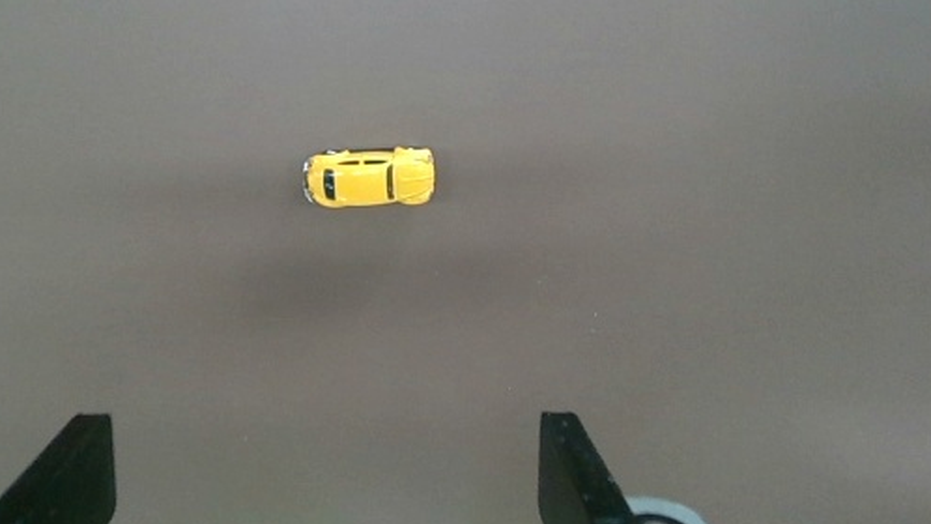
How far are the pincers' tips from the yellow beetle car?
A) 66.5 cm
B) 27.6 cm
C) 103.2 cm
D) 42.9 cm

D

